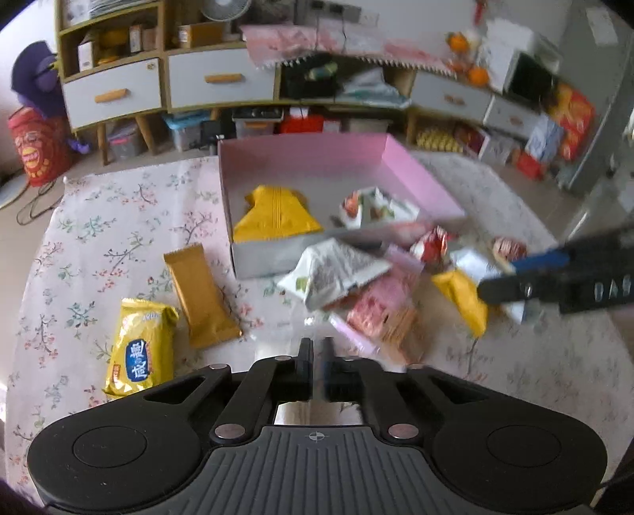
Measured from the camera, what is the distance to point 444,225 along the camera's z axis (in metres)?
0.292

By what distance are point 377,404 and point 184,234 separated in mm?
280

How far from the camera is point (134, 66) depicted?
626 millimetres

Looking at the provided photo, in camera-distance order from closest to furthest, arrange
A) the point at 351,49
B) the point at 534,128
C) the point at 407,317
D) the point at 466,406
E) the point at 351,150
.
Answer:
the point at 466,406 → the point at 407,317 → the point at 351,150 → the point at 351,49 → the point at 534,128

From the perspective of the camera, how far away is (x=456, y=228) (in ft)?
1.004

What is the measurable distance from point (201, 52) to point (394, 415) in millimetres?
1034

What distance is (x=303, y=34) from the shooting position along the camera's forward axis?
30.35 inches

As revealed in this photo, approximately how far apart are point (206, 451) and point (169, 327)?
17.8 cm

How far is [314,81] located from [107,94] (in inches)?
28.30

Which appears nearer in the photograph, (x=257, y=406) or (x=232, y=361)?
(x=257, y=406)

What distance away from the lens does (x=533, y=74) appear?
92.5 centimetres

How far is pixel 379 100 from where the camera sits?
98.5 centimetres

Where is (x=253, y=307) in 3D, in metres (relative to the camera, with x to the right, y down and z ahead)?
(-0.055, 0.029, 0.249)

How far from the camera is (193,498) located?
0.038 m

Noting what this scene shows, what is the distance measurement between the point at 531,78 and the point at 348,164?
142.2 cm

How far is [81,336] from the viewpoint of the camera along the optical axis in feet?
0.651

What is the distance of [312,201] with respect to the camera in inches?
13.63

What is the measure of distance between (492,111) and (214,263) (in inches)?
59.57

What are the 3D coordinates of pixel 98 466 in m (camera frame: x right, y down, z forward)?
(-0.045, 0.039, 0.038)

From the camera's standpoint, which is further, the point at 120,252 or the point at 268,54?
the point at 268,54

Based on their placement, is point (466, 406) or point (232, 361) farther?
point (232, 361)

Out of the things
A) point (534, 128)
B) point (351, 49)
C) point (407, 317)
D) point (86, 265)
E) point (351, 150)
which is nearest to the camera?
point (407, 317)

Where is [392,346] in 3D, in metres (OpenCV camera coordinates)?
(0.053, 0.053, 0.204)
